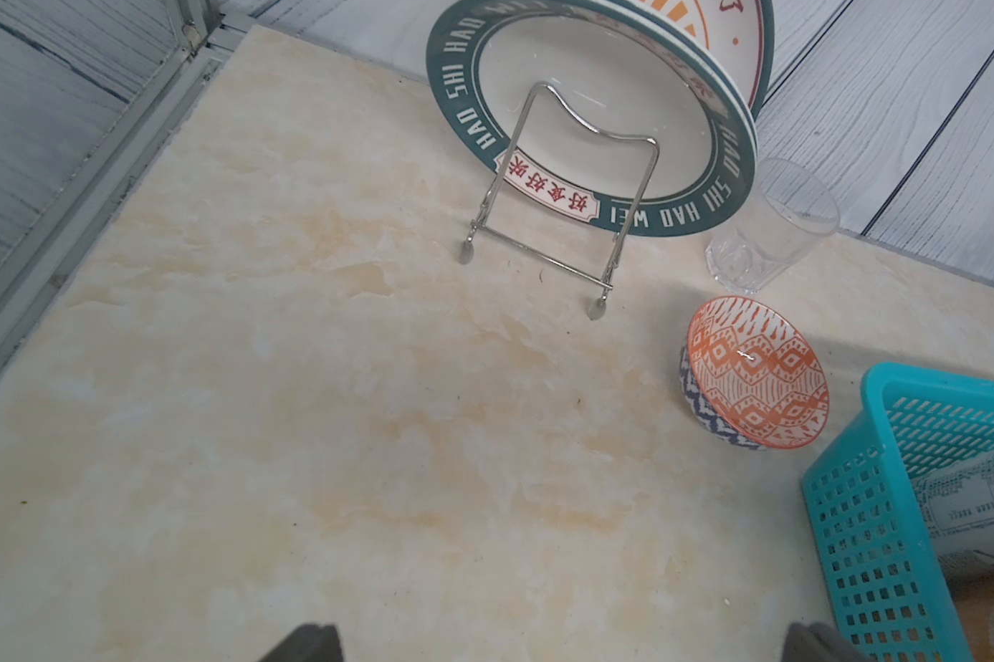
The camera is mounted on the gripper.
axial distance tip to the orange-patterned bowl located at (754, 382): 27.5 cm
fingertips to the cup located at (744, 265) along approach axis: 35.1 cm
the orange-patterned bowl located at (754, 382) side relative to gripper (left/right): right
gripper tip distance to the turquoise basket located at (930, 418): 37.5 cm
